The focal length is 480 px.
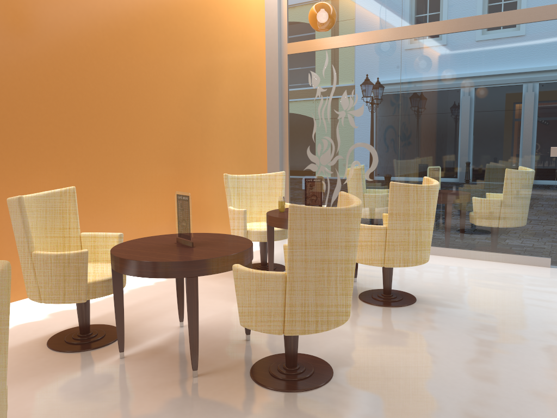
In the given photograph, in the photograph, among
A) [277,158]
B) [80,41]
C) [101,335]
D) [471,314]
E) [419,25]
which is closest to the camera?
[101,335]

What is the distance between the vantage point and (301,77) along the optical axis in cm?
635

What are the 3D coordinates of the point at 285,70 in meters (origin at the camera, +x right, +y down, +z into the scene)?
(0.09, -1.85, 6.45)

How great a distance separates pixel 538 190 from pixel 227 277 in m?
3.34

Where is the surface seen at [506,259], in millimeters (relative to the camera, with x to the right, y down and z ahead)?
(2476, 553, 5247)

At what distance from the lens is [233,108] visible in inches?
235

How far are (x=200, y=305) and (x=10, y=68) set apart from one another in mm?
2345

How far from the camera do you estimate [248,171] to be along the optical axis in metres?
6.33

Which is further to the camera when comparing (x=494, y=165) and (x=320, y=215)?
(x=494, y=165)

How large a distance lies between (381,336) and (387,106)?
3.31 metres

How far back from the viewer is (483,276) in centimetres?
472

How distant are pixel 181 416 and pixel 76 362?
3.19 ft

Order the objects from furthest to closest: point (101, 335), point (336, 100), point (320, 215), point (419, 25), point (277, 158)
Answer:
point (277, 158) → point (336, 100) → point (419, 25) → point (101, 335) → point (320, 215)

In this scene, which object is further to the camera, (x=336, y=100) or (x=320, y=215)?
(x=336, y=100)

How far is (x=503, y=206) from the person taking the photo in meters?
5.21

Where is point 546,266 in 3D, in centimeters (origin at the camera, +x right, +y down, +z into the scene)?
(281, 61, 504)

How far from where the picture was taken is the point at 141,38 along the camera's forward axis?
4712 millimetres

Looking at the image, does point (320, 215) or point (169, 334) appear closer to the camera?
point (320, 215)

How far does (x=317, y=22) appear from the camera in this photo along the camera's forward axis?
16.3ft

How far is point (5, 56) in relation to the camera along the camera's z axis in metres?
3.63

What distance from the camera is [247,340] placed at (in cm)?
323

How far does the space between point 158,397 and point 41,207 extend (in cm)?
164

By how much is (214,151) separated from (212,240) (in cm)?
271
